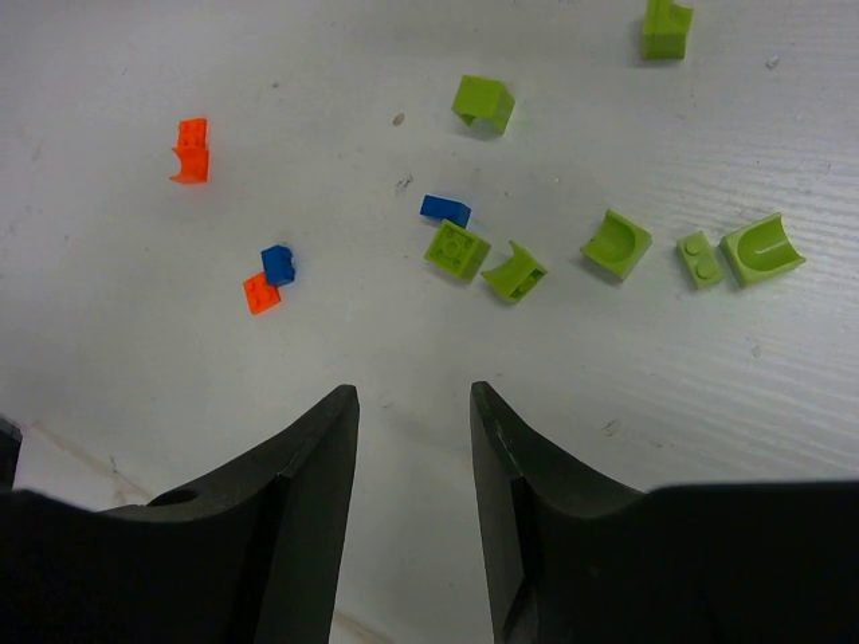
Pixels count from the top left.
If the gripped orange-red lego at 261,294 were shoved to the right across the picture, would it head toward the edge or the middle?
A. the edge B. the middle
Answer: B
If this photo were mirrored horizontally, would the gripped orange-red lego at 261,294 appear to the right or left of the small blue plastic brick at 439,208?
A. left B. right
Answer: B
